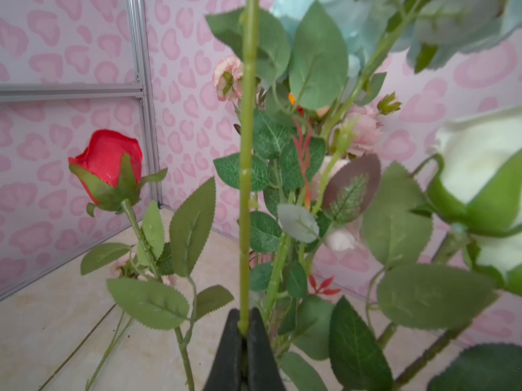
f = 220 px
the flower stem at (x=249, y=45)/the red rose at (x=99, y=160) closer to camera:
flower stem
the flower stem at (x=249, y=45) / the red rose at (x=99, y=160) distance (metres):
0.165
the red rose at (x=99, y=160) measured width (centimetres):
5.5
